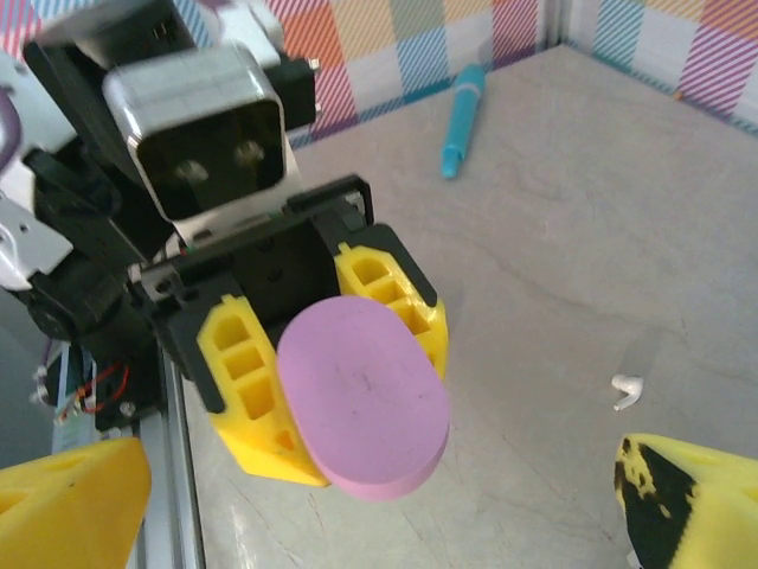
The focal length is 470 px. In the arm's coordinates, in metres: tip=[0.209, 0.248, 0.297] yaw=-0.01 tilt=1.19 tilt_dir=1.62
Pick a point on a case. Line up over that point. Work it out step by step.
Case: pixel (363, 397)
Where the gripper would land: (395, 499)
Offset right in the picture ≈ -0.007 m
Offset up in the picture ≈ 0.025 m
Picture right, in the arm's axes = (cos(yaw), sin(yaw)) = (cos(-0.01), sin(-0.01)) = (1.000, -0.010)
Picture up, in the arm's axes = (-sin(yaw), cos(yaw)) = (0.010, 1.000)
Move = offset right × picture right + offset up × picture up = -0.007 × (1.000, -0.010) + 0.025 × (0.010, 1.000) = (-0.007, 0.025) m
Target = tip + move = (0.209, 0.248) + (-0.007, 0.025) = (0.202, 0.273) m
Distance to move = √((-0.007)² + 0.025²) = 0.026 m
Lined up before moving (within 0.02 m)? 0.026 ≥ 0.02, so no
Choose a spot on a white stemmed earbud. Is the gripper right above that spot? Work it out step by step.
White stemmed earbud: pixel (627, 389)
Where the gripper would land: (395, 499)
Offset right in the picture ≈ 0.164 m
Offset up in the picture ≈ 0.151 m
Picture right, in the arm's axes = (cos(yaw), sin(yaw)) = (cos(-0.01), sin(-0.01)) = (1.000, -0.010)
Picture up, in the arm's axes = (-sin(yaw), cos(yaw)) = (0.010, 1.000)
Move = offset right × picture right + offset up × picture up = 0.164 × (1.000, -0.010) + 0.151 × (0.010, 1.000) = (0.166, 0.149) m
Target = tip + move = (0.209, 0.248) + (0.166, 0.149) = (0.375, 0.397) m
Distance to move = √(0.166² + 0.149²) = 0.223 m
Lined up (within 0.02 m)? 0.223 ≥ 0.02, so no
